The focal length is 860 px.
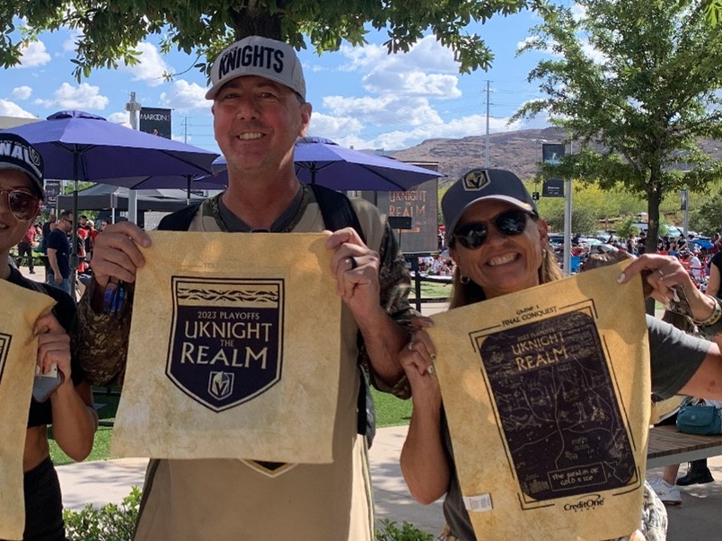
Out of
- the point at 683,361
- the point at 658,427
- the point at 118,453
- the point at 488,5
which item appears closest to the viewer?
the point at 118,453

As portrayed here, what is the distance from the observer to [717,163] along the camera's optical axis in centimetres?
1089

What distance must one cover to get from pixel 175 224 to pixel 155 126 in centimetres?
1257

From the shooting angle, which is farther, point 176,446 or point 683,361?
point 683,361

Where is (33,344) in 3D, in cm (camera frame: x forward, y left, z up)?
(223, 87, -20)

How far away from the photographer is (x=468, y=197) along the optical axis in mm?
2503

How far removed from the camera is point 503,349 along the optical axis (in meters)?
2.28

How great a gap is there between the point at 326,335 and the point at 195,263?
39 cm

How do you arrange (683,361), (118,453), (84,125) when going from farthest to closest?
1. (84,125)
2. (683,361)
3. (118,453)

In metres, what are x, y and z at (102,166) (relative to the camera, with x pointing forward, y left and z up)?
(10.25, 3.13, 1.26)

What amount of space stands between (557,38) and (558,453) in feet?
31.3

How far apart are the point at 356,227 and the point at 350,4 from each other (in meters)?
1.10

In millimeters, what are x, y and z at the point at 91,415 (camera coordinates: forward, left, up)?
(2406, 769, -415)

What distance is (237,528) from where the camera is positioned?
2158 millimetres

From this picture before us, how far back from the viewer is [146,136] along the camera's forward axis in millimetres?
9393

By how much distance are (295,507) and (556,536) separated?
2.20 feet

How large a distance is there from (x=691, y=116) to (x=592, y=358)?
9131 mm

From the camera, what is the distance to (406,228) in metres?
16.5

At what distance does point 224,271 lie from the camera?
2.20m

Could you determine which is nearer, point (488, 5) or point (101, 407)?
point (488, 5)

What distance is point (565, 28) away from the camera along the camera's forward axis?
429 inches

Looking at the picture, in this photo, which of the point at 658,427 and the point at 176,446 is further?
the point at 658,427

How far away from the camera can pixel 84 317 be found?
89.0 inches
